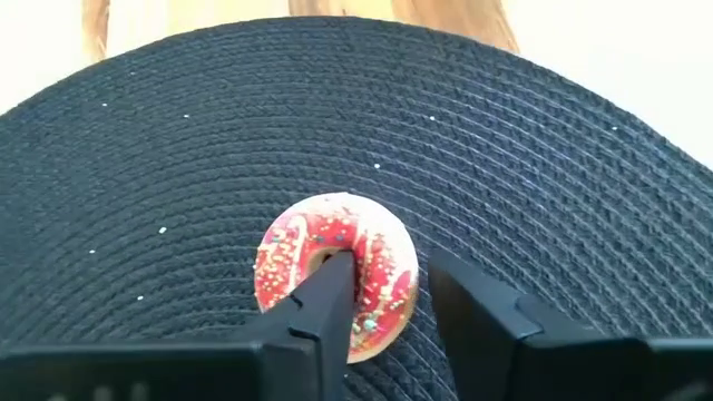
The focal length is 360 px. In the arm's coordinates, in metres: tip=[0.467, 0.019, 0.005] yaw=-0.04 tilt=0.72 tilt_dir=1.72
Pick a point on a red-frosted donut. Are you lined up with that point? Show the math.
Red-frosted donut: at (379, 265)
Where the gripper would land if lowered straight down: (396, 263)
Error right in the image ≈ -0.004 m
Error up in the image ≈ -0.002 m
Image right, in the arm's axes = (cos(yaw), sin(yaw)) = (cos(-0.04), sin(-0.04)) = (0.999, -0.040)
Image up, in the arm's axes = (-sin(yaw), cos(yaw)) = (0.040, 0.999)
Move = error right × image right + error up × image up = -0.004 × (0.999, -0.040) + (-0.002) × (0.040, 0.999) = (-0.004, -0.002) m
Goal = tip + move = (0.467, 0.019) + (-0.004, -0.002) = (0.463, 0.017) m
Length of the move = √((-0.004)² + (-0.002)²) = 0.004 m
Lined up (within 0.02 m)? 0.004 < 0.02, so yes
